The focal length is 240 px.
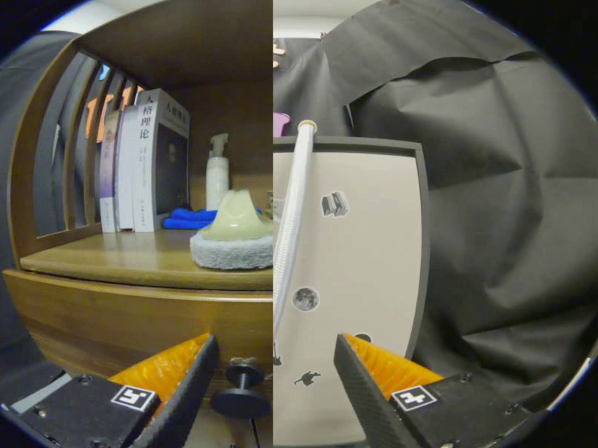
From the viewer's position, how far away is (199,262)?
0.150m

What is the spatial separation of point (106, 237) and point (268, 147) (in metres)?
0.363

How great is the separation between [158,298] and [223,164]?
36.1 centimetres

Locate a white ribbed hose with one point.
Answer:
(291,210)

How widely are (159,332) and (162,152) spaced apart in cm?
33.4

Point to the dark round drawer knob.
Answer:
(240, 393)

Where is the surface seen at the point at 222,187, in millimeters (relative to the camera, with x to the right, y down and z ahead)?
(-140, -79, 425)

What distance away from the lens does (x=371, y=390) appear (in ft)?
0.234

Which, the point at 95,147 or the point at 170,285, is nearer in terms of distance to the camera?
the point at 170,285

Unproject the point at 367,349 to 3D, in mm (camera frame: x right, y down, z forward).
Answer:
(40, 78, 112)

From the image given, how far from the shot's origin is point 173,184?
0.387m

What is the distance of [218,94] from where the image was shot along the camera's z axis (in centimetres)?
44.5

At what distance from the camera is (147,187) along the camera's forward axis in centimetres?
30.2

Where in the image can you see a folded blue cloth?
(187, 217)

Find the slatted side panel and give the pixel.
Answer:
(56, 158)

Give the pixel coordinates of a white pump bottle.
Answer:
[218,173]

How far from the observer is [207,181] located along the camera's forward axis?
0.426 meters

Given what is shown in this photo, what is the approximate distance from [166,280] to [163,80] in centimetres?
52.5

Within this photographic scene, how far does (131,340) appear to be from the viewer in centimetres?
11.9

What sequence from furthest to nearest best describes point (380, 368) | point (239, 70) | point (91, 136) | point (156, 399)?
1. point (239, 70)
2. point (91, 136)
3. point (380, 368)
4. point (156, 399)

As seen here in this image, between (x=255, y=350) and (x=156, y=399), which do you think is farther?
(x=255, y=350)

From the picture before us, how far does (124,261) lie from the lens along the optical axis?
0.499 ft

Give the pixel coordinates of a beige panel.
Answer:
[363, 270]
